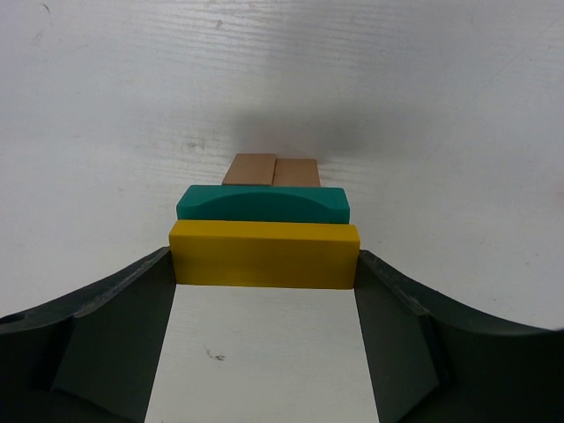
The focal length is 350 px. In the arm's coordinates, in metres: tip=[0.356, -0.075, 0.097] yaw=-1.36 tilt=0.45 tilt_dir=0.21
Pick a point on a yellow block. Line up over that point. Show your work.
Yellow block: pixel (275, 255)
Spot straight below the gripper: (266, 256)
Offset right in the image: about 0.004 m
Offset up in the image: about 0.005 m
Image right, in the arm's axes = (cos(yaw), sin(yaw)) = (cos(-1.36), sin(-1.36)) = (0.209, -0.978)
Image up, in the arm's axes = (-sin(yaw), cos(yaw)) = (0.978, 0.209)
Move = offset right * image right + offset up * image up = 0.004 * (0.209, -0.978) + 0.005 * (0.978, 0.209) = (0.006, -0.003) m
Target = tip + move = (0.356, -0.075) + (0.006, -0.003) = (0.362, -0.078) m
Length of the move = sqrt(0.006^2 + (-0.003)^2) = 0.007 m
Lined up before moving (within 0.02 m)? 0.007 < 0.02, so yes
